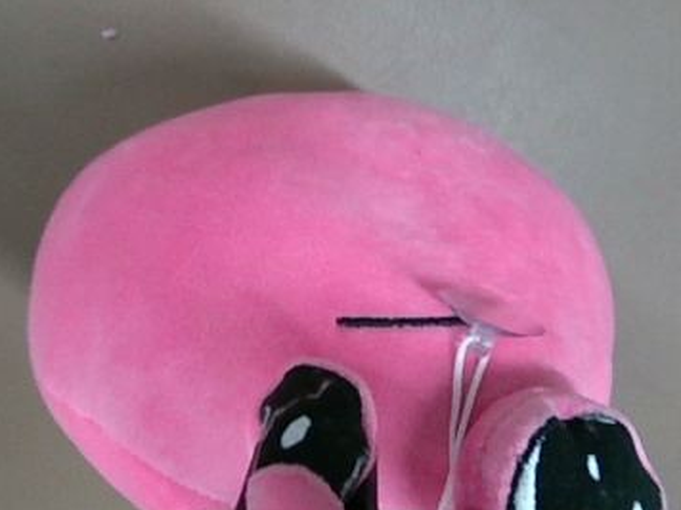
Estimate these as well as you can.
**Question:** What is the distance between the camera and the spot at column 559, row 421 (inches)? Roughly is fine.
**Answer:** 6

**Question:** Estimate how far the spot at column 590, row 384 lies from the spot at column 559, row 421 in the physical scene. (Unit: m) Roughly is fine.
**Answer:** 0.03

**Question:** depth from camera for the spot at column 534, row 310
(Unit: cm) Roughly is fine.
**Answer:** 19

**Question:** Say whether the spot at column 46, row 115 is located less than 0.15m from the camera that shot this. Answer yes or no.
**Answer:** No

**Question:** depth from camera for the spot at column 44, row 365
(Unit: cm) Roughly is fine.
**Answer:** 21

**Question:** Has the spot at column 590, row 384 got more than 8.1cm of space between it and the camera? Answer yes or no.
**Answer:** Yes

